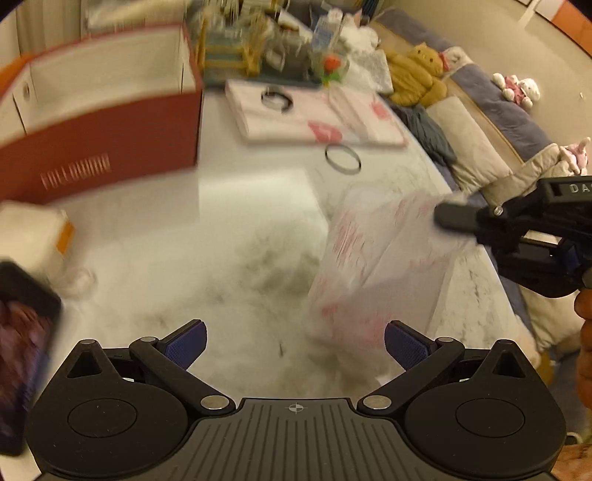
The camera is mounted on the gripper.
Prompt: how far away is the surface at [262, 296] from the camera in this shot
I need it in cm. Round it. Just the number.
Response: 24

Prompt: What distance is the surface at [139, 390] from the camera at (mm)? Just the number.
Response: 57

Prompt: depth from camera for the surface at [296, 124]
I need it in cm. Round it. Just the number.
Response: 35

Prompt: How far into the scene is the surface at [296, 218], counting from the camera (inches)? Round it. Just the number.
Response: 11

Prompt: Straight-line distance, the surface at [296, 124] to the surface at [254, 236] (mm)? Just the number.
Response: 185

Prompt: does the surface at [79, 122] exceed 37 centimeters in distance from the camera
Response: No.

